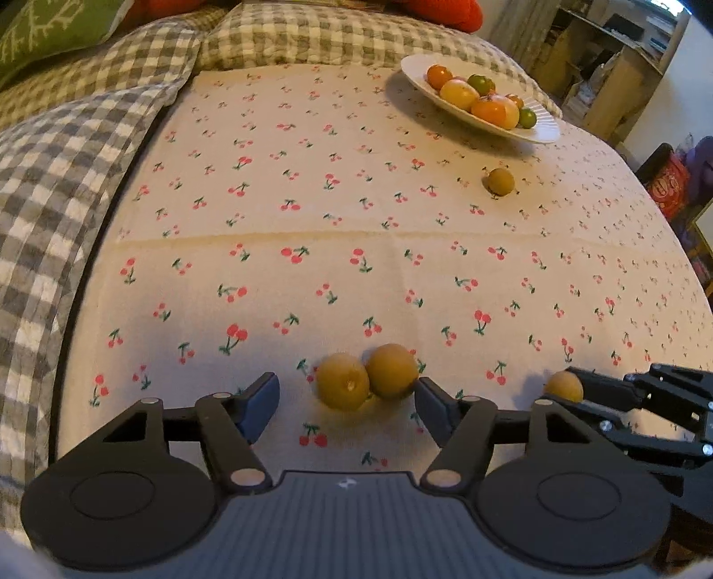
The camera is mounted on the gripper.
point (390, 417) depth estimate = 16 centimeters
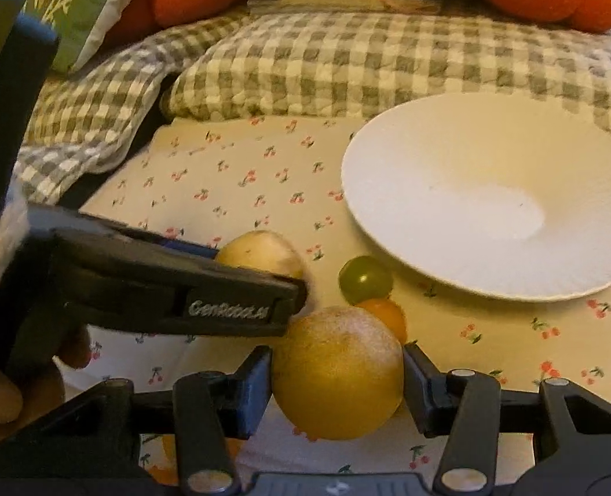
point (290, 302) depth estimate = 14 centimeters
